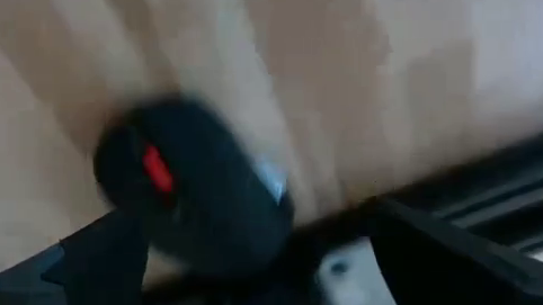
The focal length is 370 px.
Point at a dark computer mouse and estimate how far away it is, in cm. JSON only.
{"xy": [176, 171], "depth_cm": 13.6}
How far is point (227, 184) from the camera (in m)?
0.14
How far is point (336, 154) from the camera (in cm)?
17.3
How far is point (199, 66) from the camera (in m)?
0.14
